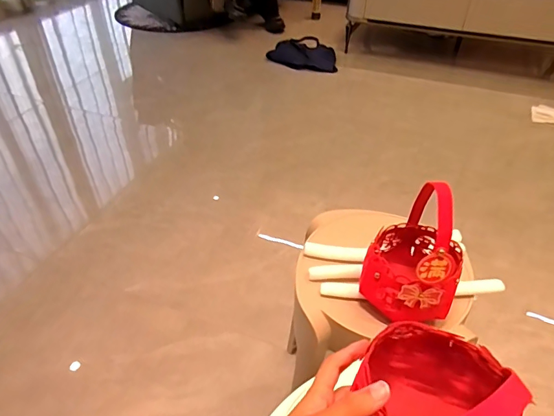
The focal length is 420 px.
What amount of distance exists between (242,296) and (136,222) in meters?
0.41

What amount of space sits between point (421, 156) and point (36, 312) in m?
1.41

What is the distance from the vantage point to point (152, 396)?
0.89 m

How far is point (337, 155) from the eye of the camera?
163.0 centimetres

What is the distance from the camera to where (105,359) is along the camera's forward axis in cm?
100.2

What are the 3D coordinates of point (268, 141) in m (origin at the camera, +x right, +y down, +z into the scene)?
(-0.037, -0.282, 1.780)

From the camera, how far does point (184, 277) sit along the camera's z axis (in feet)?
3.84

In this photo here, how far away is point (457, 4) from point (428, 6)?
0.14m

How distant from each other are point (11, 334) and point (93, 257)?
0.886 feet

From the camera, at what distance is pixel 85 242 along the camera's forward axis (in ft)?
4.04

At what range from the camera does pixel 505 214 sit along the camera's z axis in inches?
54.53

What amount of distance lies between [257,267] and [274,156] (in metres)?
0.54

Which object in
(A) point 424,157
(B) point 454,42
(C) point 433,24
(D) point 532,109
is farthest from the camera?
(B) point 454,42

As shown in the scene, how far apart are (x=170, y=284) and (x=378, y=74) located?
1571mm

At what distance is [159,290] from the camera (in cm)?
113.2

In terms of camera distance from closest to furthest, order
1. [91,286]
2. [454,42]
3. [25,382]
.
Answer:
[25,382] → [91,286] → [454,42]

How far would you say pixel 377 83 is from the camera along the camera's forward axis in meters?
2.08

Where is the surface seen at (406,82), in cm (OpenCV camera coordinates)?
(64.9, -62.6, 209.5)

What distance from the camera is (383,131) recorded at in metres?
1.76

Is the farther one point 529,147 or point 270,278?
point 529,147

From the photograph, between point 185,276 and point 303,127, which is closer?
point 185,276

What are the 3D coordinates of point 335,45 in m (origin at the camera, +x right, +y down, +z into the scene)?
(0.348, -0.966, 2.487)
